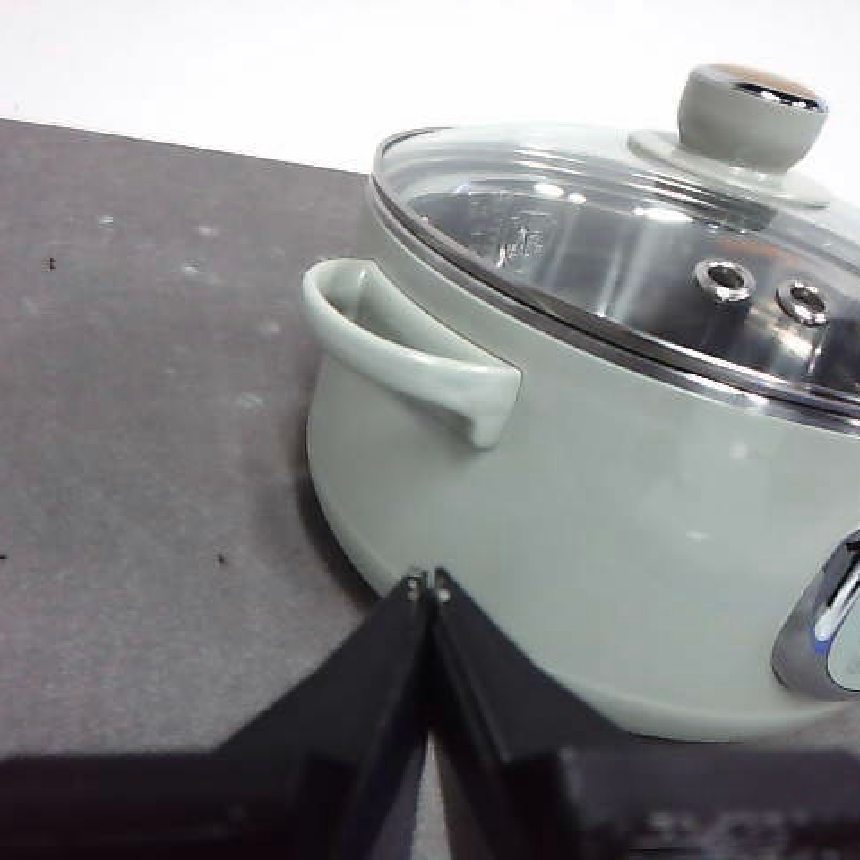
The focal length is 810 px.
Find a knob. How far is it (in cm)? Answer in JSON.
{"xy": [746, 117], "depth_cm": 25.6}
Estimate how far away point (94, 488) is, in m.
0.321
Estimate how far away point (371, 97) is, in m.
0.753
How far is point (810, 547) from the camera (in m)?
0.216
